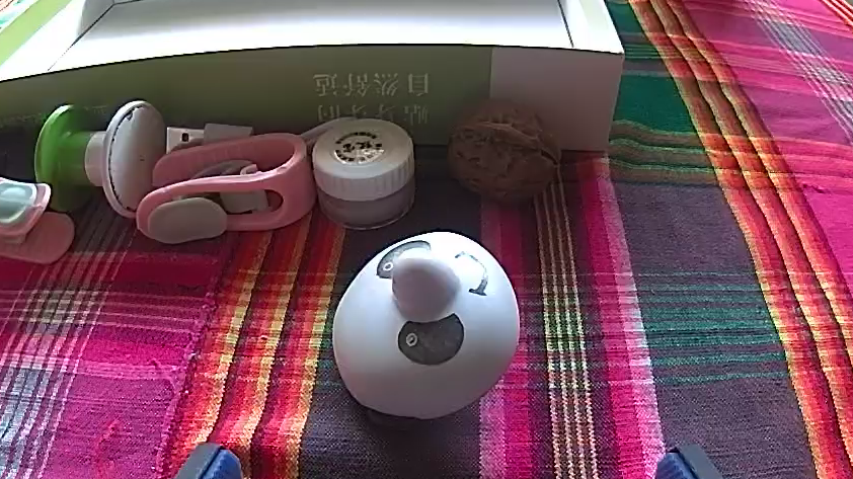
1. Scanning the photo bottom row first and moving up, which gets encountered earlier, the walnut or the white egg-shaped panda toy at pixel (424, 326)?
the white egg-shaped panda toy
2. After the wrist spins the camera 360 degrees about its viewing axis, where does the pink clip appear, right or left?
left
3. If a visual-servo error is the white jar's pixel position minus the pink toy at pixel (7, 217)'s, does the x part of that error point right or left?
right
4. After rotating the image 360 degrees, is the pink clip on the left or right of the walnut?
left
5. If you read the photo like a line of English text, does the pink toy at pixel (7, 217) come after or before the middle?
before
